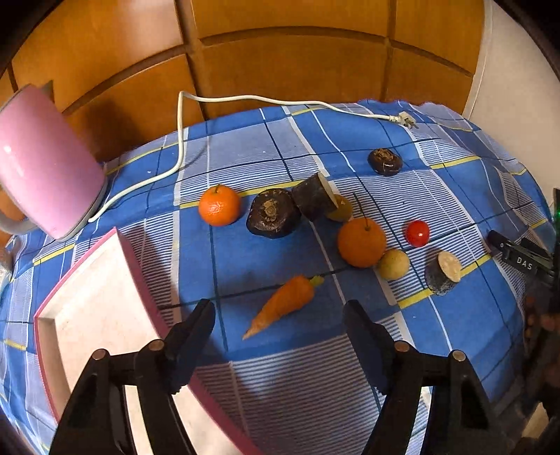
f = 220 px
how much behind point (x=265, y=316) is point (x=189, y=153)
1. 5 inches
2. 7 inches
Answer:
1
From the camera, how far is point (x=448, y=302)?
1. 10 inches
2. 6 inches
Answer:
2
Is point (x=226, y=268) nearer to the point the photo was taken from than point (x=198, y=72)?
1. No
2. Yes
Answer:
2
Tell me how far into the scene point (x=249, y=288) sits, measured from the camera.
1. 6 inches
2. 13 inches
3. 2 inches
4. 3 inches
Answer:
1
what is distance of point (x=292, y=288) to the camera
(Unit: inches) No need to be exact.
Answer:
6 inches
